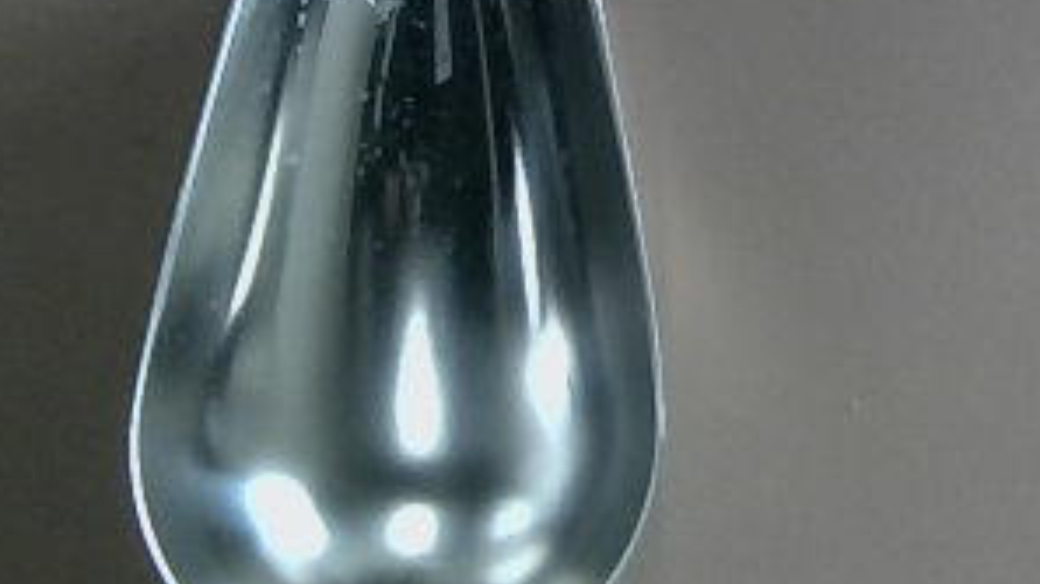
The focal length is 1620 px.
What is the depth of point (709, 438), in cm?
33.8
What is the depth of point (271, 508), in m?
0.308
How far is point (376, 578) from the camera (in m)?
0.310
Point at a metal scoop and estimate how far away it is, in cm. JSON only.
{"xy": [393, 400], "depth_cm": 31.1}
